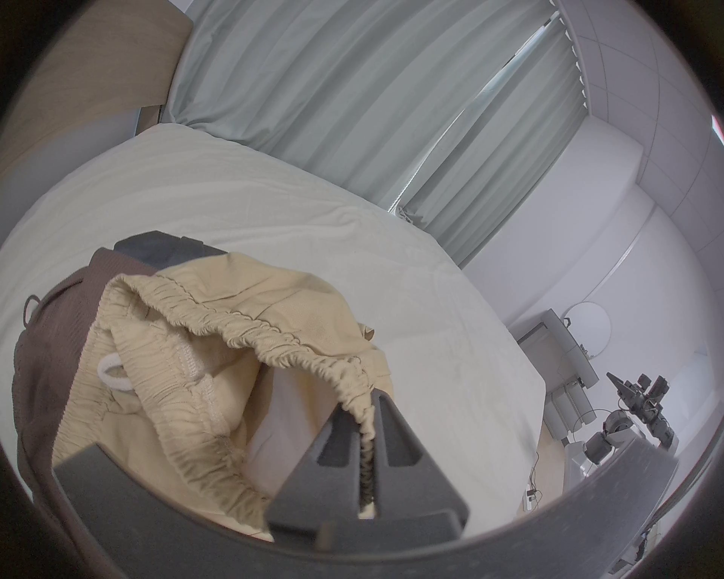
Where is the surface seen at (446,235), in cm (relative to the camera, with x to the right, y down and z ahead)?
(80.8, -52.3, 173.5)

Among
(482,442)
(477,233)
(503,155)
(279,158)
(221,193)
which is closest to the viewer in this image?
(482,442)

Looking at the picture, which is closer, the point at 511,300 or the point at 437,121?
the point at 437,121

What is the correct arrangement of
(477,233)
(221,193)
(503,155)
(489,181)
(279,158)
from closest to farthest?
(221,193), (279,158), (503,155), (489,181), (477,233)

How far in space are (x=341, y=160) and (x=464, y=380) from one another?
3.783 feet

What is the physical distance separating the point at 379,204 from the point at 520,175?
4.771ft

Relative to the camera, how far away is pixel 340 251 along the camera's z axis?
48.1cm

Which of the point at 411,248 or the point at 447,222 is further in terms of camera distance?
the point at 447,222

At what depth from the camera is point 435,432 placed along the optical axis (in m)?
0.26

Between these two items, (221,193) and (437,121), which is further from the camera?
(437,121)

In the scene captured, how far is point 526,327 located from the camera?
188.9 cm

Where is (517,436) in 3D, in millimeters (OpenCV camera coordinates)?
(416, 391, 353)

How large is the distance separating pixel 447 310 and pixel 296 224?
0.53 meters

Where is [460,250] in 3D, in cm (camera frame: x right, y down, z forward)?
(105.0, -42.5, 192.8)

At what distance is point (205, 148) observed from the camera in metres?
0.47

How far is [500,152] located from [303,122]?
148.8 cm

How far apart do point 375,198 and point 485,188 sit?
42.00 inches

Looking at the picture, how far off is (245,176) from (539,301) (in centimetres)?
274.2

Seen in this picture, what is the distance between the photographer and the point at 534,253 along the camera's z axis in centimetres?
167.1

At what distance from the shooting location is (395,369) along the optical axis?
313 mm

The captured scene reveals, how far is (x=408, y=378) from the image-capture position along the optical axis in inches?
12.45

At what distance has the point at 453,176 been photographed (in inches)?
48.21

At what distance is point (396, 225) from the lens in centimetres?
108.9
